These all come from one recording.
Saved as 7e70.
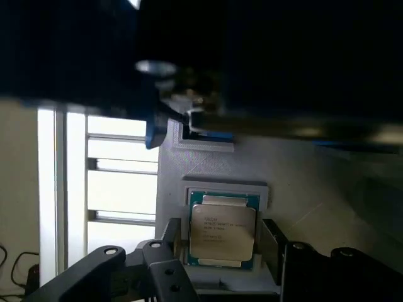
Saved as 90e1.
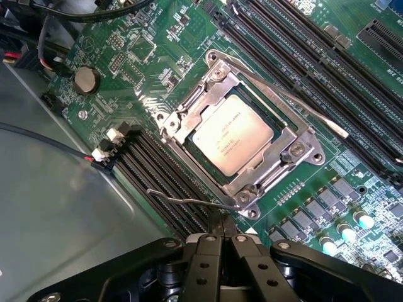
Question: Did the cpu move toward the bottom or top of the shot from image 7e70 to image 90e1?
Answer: top

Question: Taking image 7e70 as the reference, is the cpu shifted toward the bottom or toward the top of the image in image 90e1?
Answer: toward the top

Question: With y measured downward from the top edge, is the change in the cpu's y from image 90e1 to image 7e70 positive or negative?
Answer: positive

